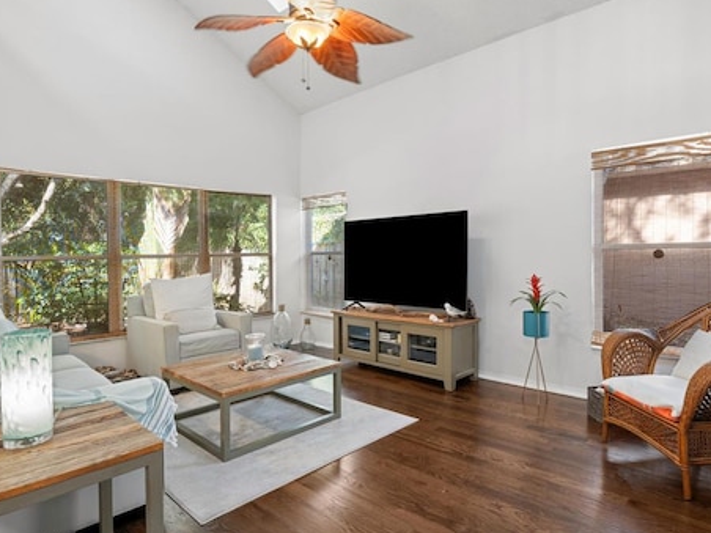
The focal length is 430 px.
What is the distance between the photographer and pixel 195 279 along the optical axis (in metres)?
4.60

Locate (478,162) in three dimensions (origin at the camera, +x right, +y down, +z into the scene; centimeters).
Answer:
(120, -100, 408)

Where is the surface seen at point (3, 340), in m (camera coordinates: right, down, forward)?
(-1.09, 0.23, 1.41)

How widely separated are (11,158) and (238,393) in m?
3.18

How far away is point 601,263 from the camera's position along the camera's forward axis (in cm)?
342

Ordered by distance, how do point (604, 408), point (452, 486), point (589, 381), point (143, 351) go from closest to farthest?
point (452, 486) < point (604, 408) < point (589, 381) < point (143, 351)

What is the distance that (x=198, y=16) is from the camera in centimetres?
491

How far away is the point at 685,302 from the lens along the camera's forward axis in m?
3.07

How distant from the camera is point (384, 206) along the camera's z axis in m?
4.92

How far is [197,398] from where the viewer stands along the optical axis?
143 inches

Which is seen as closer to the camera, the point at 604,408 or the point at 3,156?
the point at 604,408

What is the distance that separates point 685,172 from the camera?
302 centimetres

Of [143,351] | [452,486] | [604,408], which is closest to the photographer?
[452,486]

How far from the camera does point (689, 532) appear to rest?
5.86ft

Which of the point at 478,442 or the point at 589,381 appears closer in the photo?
the point at 478,442

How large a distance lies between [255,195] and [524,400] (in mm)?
3939

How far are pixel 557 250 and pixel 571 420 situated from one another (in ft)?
4.53

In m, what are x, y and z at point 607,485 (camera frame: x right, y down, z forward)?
(1.31, 1.13, 2.17)

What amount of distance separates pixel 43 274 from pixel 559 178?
475 centimetres

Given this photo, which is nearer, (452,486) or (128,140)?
(452,486)

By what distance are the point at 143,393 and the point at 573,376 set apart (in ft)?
10.5

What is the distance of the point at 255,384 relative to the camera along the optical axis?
8.76 ft

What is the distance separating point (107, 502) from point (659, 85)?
4.20 m
